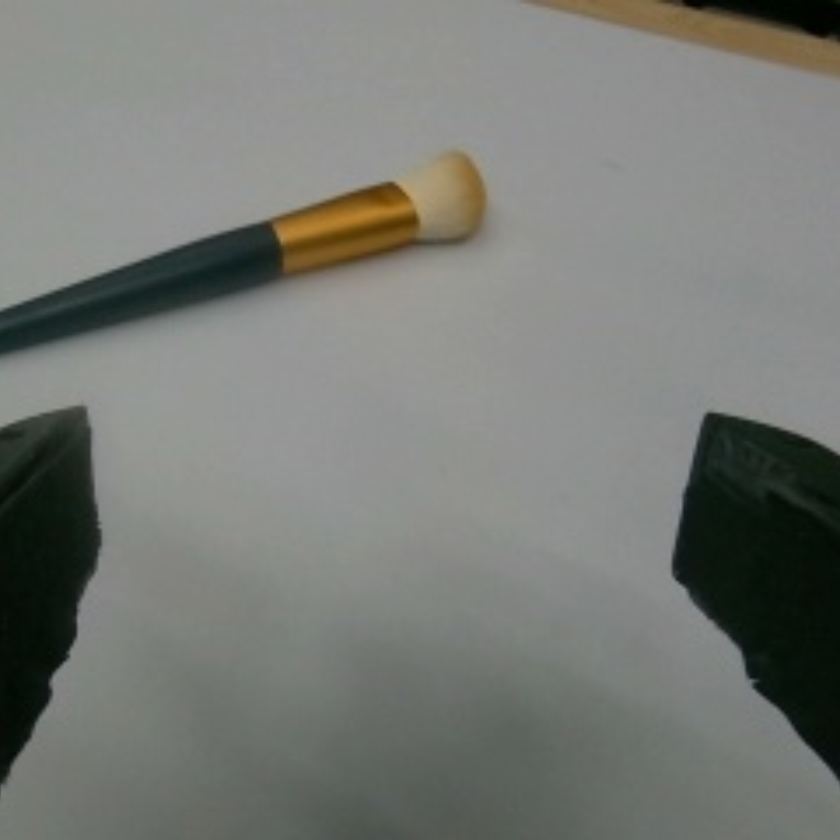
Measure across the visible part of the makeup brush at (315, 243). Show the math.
Physical span ≈ 15.3 cm
Edge pixels: (7, 352), (482, 185)
Apparent span = √((482 − 7)² + (352 − 185)²) = 504 px
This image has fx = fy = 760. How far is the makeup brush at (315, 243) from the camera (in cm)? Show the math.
Depth = focal length × physical span ÷ apparent span = 760 × 15.3 ÷ 504 = 23.1 cm
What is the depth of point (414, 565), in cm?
17.3
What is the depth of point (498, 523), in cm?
18.1
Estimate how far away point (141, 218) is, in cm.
25.0
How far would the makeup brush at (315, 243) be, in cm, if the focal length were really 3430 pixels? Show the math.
Depth = focal length × physical span ÷ apparent span = 3430 × 15.3 ÷ 504 = 104.1 cm
